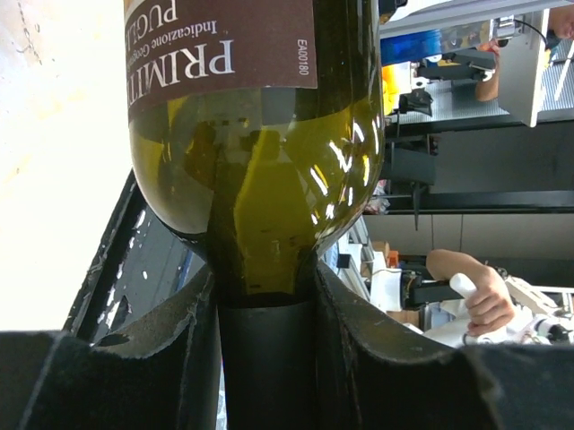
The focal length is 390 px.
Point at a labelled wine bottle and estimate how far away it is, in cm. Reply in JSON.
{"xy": [254, 72], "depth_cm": 8.3}
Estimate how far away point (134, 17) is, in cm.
9.5
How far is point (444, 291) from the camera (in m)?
0.91
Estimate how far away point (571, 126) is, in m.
4.23
